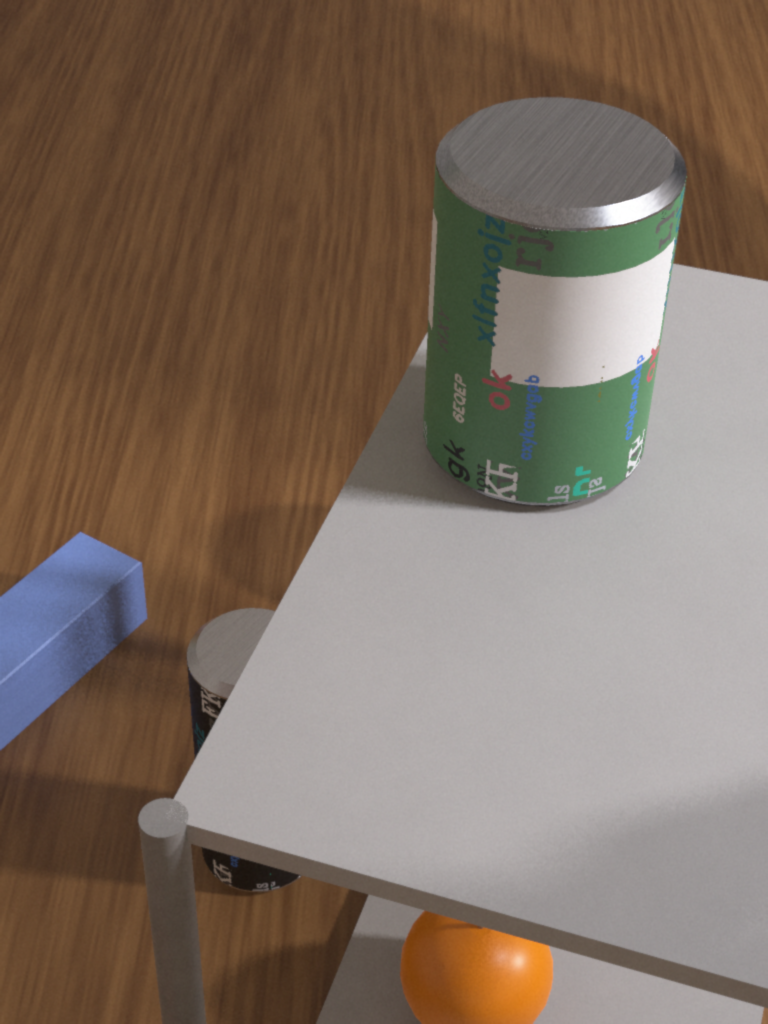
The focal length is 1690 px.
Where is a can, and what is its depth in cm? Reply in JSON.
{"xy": [548, 296], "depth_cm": 48.6}
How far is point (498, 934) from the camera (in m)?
0.67
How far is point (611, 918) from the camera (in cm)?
42.4
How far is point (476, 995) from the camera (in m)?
0.66
